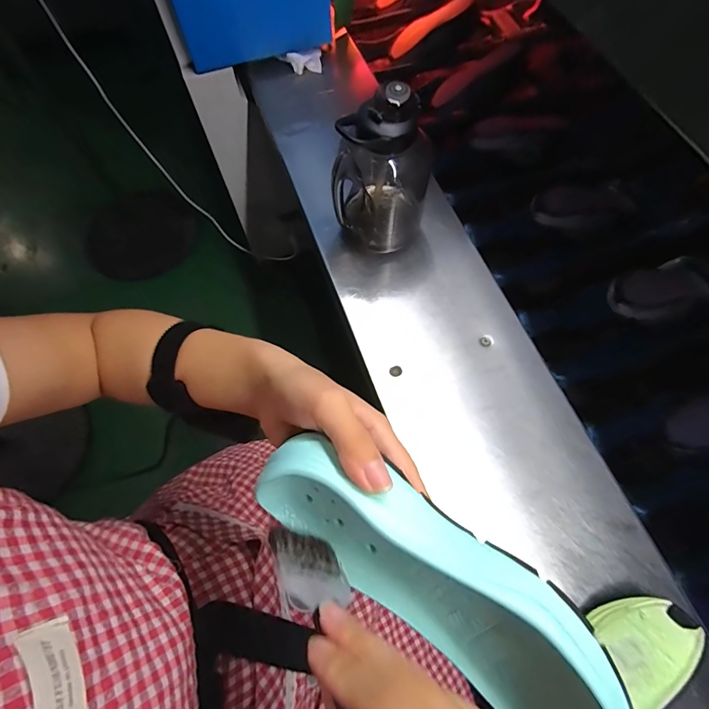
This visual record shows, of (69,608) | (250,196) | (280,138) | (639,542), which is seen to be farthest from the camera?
(250,196)

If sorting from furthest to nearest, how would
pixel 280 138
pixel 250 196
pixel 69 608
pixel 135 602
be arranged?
pixel 250 196, pixel 280 138, pixel 135 602, pixel 69 608

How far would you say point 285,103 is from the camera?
0.81 metres

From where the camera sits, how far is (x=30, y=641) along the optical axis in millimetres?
174

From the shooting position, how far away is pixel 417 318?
608 mm

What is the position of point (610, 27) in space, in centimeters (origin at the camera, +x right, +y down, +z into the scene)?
(35.5, -45.3, 55.8)

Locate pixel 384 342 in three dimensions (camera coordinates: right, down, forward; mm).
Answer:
(44, -18, 587)

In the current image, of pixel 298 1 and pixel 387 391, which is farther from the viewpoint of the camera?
pixel 298 1

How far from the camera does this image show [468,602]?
0.697 ft

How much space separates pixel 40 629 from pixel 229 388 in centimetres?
15.1

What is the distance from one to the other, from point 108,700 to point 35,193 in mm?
2183

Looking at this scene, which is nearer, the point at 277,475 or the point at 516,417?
the point at 277,475

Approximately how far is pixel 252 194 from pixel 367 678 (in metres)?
1.20

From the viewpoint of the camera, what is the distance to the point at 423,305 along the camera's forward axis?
619mm

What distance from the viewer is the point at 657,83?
1.937 feet

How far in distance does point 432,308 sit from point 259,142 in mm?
715

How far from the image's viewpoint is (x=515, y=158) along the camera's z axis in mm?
781

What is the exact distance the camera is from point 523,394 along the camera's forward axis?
0.53 meters

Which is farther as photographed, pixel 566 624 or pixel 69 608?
pixel 69 608

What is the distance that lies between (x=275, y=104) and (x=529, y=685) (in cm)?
94.3

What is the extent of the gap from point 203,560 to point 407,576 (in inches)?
8.43

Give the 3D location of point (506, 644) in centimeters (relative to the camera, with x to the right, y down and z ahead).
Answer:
(8.0, 15.3, 21.1)

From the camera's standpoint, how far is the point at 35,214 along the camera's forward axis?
1781mm
